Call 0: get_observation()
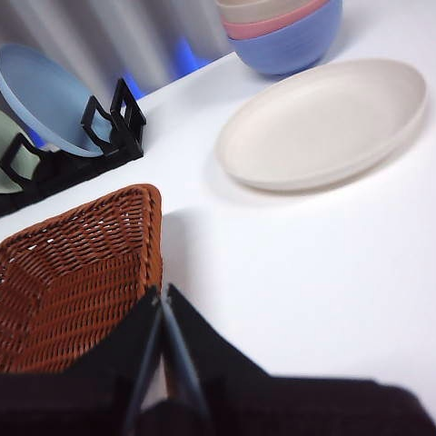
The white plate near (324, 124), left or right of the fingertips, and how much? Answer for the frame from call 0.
right by 0.169 m
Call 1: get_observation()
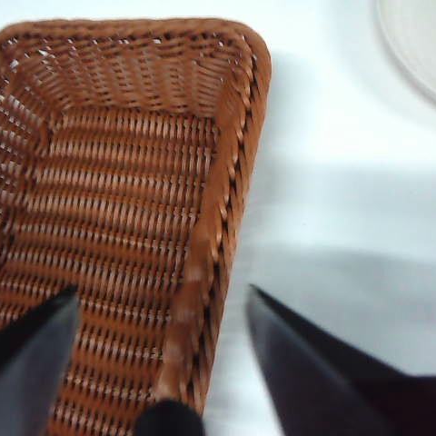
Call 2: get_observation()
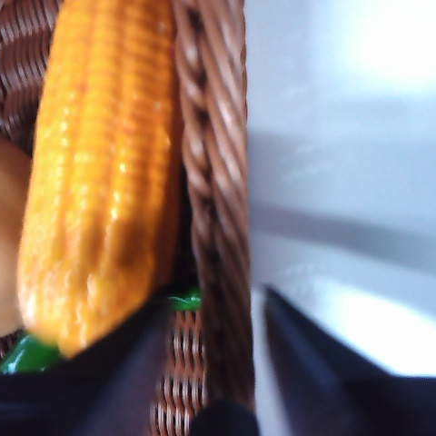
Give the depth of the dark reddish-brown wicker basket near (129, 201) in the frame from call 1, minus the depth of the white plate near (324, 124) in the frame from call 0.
-0.160 m
